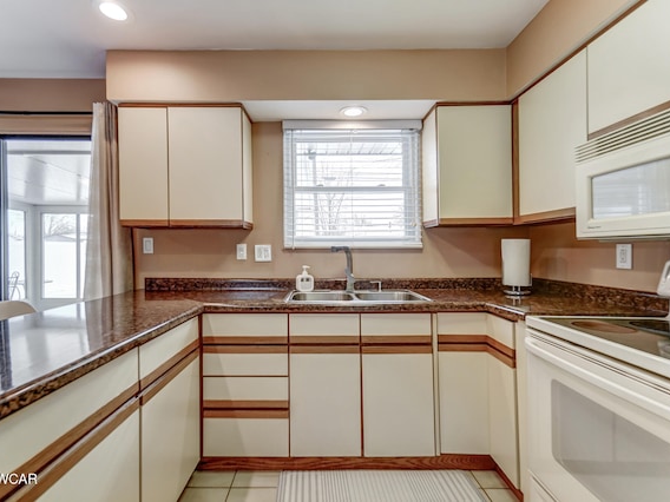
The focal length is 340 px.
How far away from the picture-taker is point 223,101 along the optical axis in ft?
6.67

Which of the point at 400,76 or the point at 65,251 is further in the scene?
the point at 65,251

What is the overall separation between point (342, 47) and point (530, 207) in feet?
4.71

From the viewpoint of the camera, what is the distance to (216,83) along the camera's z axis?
6.58ft

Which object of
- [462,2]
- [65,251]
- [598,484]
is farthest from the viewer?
[65,251]

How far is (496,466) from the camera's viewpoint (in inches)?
69.6

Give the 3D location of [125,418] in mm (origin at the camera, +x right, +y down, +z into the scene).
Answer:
(-658, 528, 1043)

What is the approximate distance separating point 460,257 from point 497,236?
0.29 metres

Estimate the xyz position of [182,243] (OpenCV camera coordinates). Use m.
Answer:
(-1.08, -0.05, 2.35)

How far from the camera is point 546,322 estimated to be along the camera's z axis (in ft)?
4.43

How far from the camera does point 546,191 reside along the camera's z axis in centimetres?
180

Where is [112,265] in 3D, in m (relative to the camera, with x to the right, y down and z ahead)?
(-1.42, 0.09, 2.11)

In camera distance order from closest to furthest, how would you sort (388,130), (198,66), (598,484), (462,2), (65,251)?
(598,484) < (462,2) < (198,66) < (388,130) < (65,251)

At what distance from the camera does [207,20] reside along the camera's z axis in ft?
5.76

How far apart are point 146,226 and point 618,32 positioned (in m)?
2.48

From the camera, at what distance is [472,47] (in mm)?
2052

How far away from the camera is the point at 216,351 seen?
1748mm

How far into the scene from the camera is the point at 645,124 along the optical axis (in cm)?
117

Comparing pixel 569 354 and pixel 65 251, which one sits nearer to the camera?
pixel 569 354

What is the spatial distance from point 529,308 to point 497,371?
363mm

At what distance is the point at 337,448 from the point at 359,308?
74 centimetres

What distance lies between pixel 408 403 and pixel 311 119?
1876 millimetres

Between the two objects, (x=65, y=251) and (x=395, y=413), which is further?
(x=65, y=251)
